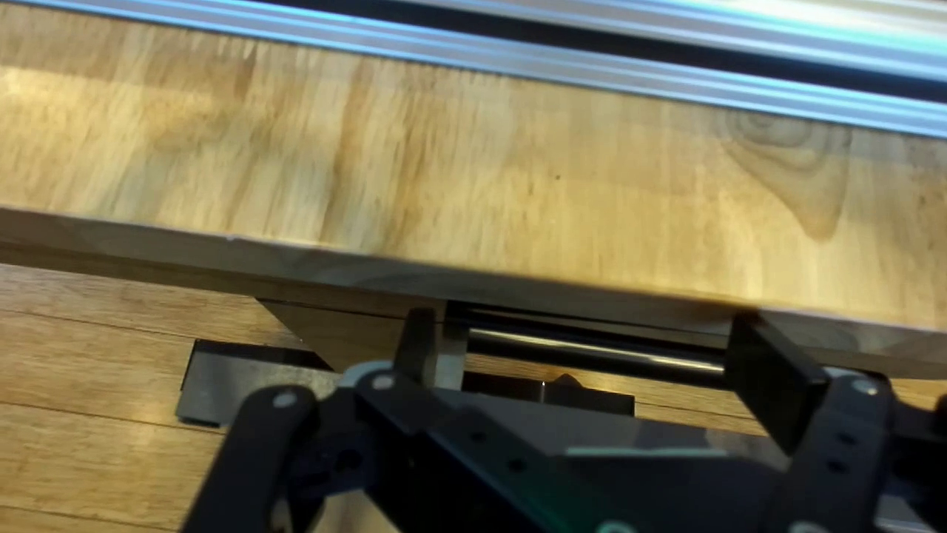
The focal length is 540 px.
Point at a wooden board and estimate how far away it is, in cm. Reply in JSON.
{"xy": [241, 156], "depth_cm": 15.6}
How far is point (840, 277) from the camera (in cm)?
15.3
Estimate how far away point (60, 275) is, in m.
1.02
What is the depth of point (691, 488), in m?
0.09
